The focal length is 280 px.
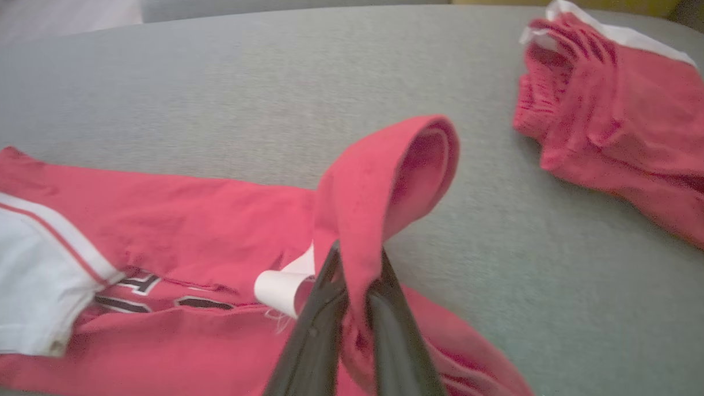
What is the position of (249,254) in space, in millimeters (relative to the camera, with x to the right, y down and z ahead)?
(-69, 38, 188)

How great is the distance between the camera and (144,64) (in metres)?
0.317

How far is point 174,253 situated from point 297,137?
0.126m

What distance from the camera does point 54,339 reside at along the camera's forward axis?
16.0 cm

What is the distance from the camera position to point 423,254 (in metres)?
0.186

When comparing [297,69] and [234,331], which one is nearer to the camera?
[234,331]

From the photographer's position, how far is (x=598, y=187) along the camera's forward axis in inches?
6.95

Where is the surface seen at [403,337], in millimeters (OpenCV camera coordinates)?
(12, 31, 61)

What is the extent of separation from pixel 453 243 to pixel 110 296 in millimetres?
233

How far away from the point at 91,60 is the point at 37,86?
0.070 metres

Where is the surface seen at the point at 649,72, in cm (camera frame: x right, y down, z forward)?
(22.7, -9.6, 21.2)

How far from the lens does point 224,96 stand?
0.887 feet

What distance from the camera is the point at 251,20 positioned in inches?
13.93

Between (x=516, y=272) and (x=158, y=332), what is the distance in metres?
0.233

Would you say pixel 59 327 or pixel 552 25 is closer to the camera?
pixel 59 327

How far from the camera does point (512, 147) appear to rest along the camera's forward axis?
0.219m

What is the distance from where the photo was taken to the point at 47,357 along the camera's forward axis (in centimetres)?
16.9

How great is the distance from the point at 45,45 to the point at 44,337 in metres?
0.450

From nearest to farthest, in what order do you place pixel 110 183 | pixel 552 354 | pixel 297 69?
pixel 552 354 → pixel 110 183 → pixel 297 69

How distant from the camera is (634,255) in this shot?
17.6 cm

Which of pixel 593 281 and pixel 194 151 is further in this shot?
pixel 194 151

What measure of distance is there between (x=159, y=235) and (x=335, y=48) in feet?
0.766

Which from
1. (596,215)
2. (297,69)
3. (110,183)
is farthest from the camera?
(297,69)
